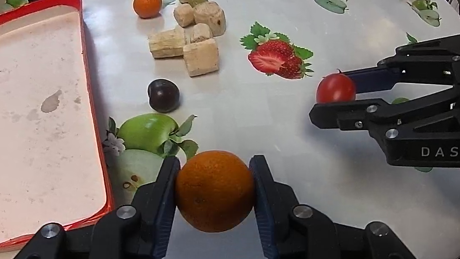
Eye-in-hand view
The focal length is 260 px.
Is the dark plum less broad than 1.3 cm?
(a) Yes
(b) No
b
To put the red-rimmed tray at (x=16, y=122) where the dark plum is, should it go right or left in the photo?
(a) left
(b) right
b
